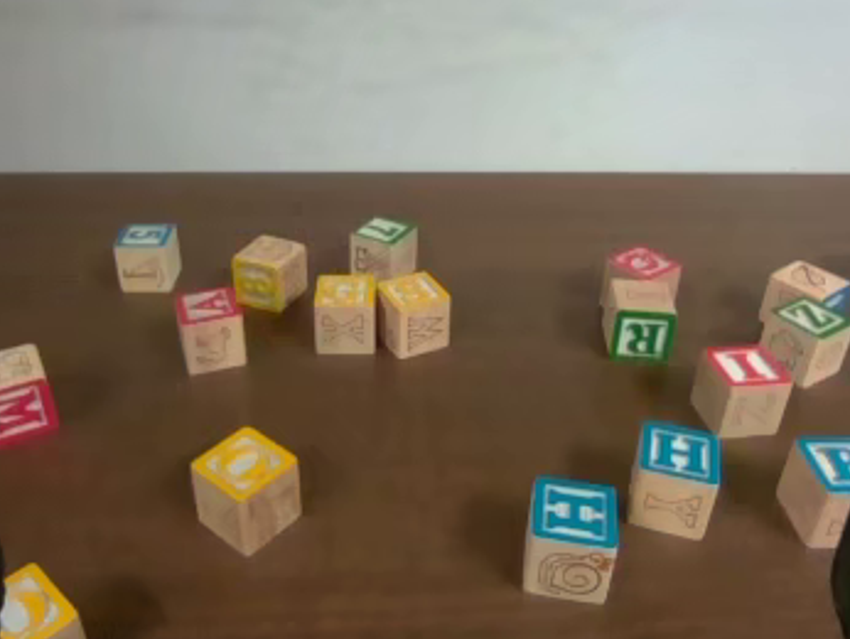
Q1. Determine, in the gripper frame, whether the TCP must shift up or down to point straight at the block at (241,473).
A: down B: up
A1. A

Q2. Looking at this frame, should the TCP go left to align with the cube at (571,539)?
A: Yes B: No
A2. B

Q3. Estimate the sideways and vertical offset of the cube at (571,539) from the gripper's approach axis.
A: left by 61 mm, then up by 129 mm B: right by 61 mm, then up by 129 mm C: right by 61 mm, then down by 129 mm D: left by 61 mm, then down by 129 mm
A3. C

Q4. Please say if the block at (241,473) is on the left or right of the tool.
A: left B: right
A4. A

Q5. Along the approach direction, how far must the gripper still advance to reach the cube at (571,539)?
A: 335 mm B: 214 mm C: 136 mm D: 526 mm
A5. C

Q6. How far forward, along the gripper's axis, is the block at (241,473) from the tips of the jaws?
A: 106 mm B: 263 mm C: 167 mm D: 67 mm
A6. C

